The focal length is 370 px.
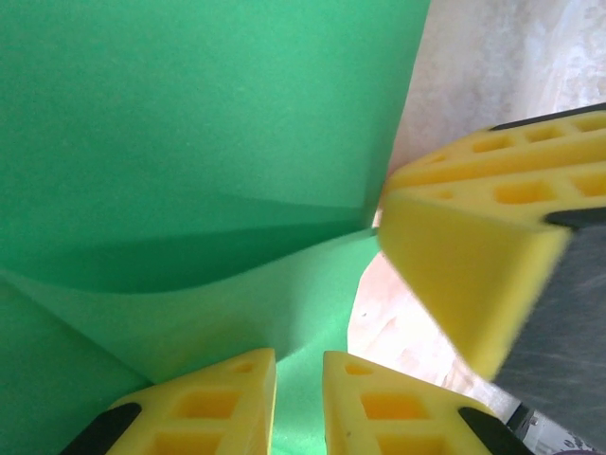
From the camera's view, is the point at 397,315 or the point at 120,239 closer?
the point at 120,239

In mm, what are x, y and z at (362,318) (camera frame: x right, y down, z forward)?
(21, 28, 118)

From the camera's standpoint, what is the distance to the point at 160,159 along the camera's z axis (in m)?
0.062

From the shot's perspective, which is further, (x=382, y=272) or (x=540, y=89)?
(x=540, y=89)

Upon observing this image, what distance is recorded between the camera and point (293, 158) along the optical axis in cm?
8.0

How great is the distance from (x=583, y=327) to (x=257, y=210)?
0.191 feet

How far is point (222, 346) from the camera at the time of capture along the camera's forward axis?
82 millimetres

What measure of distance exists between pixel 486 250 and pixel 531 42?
130 mm

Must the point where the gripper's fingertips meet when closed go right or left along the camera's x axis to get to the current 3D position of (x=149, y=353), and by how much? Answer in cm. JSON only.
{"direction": "left", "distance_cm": 2.9}

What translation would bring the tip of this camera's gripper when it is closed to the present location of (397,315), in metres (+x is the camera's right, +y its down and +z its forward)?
(0.035, -0.004, 0.040)

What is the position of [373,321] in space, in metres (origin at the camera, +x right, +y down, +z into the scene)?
(0.025, 0.030, 0.124)

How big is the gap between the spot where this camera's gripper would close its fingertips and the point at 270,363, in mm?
15

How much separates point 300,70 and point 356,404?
0.210ft

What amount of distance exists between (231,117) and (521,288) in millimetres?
55

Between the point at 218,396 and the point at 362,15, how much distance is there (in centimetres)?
8.3

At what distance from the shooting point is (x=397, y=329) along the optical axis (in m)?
0.137

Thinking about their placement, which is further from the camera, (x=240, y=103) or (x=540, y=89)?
(x=540, y=89)

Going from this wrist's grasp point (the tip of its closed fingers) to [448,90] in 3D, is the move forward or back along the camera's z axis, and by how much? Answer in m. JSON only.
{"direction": "forward", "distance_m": 0.019}

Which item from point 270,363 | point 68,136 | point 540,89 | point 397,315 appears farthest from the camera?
point 540,89

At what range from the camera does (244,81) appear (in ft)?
0.223

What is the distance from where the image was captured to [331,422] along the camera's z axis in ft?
0.239

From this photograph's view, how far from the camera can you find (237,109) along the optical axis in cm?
6.9

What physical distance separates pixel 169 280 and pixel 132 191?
0.059 ft

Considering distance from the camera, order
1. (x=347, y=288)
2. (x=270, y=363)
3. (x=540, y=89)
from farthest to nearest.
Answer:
(x=540, y=89), (x=347, y=288), (x=270, y=363)

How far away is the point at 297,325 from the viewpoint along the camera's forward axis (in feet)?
0.313

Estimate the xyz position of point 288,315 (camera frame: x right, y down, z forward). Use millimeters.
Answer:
(-2, 21, 92)

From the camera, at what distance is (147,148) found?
0.060 meters
